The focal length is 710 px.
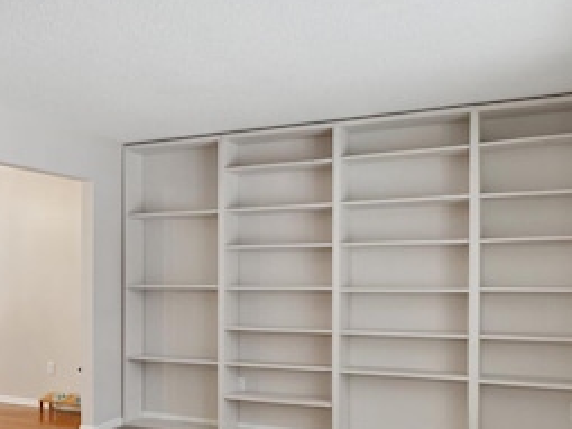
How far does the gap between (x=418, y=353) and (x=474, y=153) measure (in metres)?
1.42

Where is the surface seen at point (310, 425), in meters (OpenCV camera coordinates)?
(0.18, 1.63, 5.37)

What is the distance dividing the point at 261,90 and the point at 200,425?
279 centimetres

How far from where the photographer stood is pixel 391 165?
17.6 ft

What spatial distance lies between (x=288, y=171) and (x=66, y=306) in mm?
2528

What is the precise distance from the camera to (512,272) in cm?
496

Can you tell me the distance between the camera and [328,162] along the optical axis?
5255 millimetres

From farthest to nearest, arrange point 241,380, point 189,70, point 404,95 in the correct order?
point 241,380 > point 404,95 > point 189,70

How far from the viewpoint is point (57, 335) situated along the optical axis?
21.2 ft

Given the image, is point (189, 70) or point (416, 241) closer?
point (189, 70)

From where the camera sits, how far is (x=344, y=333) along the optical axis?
16.7 ft

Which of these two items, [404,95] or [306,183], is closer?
[404,95]

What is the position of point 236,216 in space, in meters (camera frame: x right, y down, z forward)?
(-0.41, 0.03, 5.71)

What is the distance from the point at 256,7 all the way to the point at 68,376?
450cm

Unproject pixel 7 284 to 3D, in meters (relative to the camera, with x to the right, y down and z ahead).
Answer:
(-2.76, 0.68, 6.70)

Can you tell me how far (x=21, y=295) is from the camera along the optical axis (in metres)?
6.65

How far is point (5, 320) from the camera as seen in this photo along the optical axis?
668 cm

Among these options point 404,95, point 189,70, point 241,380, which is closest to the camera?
point 189,70

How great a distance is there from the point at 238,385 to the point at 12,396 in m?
2.59

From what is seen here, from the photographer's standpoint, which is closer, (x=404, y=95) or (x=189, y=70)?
(x=189, y=70)

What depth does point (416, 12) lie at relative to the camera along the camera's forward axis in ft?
10.6

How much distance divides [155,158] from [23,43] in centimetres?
270

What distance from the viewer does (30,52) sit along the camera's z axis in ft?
11.6
